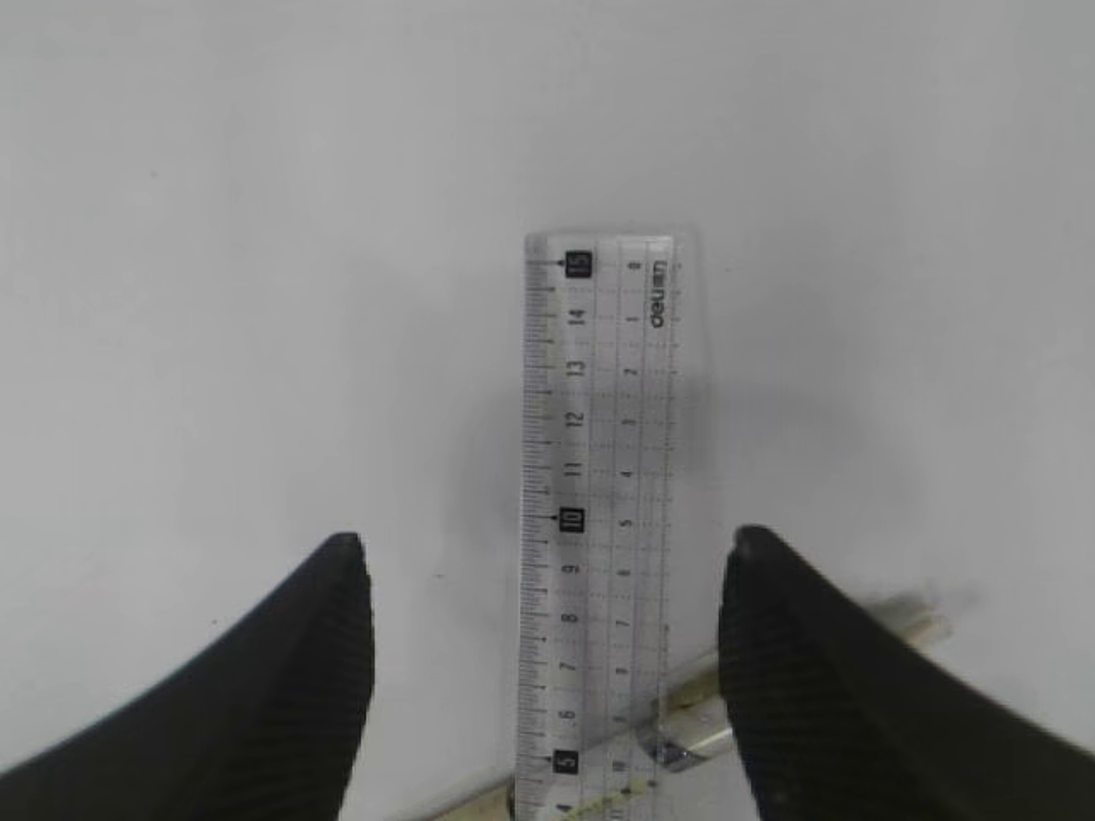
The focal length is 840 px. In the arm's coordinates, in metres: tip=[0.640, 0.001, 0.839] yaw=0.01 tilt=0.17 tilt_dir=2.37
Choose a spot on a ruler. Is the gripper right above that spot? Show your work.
Ruler: at (603, 291)
Where the gripper would land: (566, 433)
Gap right in the image ≈ 0.006 m
Gap up in the image ≈ 0.028 m
Image right, in the arm's axes = (cos(yaw), sin(yaw)) = (cos(0.01), sin(0.01)) = (1.000, 0.010)
Image up, in the arm's axes = (-sin(yaw), cos(yaw)) = (-0.010, 1.000)
Move = gap right × image right + gap up × image up = 0.006 × (1.000, 0.010) + 0.028 × (-0.010, 1.000) = (0.006, 0.028) m
Target = tip + move = (0.640, 0.001) + (0.006, 0.028) = (0.646, 0.029) m
Distance to move = √(0.006² + 0.028²) = 0.029 m
Lined up (within 0.02 m)? 0.029 ≥ 0.02, so no
